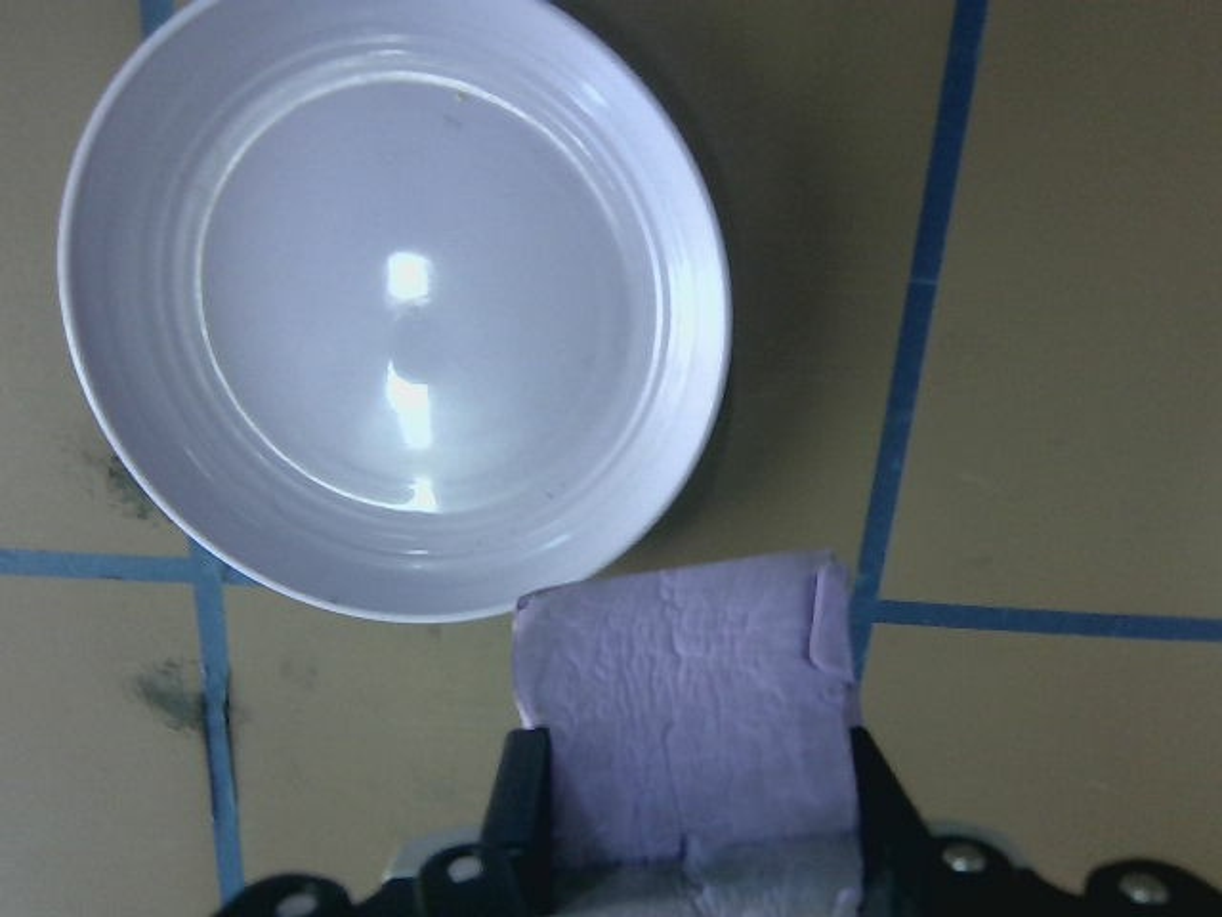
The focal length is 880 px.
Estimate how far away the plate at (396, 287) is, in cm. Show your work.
Actual span ≈ 19.7 cm
Opposite edges: (63, 311), (728, 311)
Apparent span = 728 - 63 = 665 px
Depth = focal length * actual span / apparent span = 880 * 19.7 / 665 = 26.1 cm
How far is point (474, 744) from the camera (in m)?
0.343
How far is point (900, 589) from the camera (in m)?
0.326
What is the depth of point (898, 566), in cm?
32.3
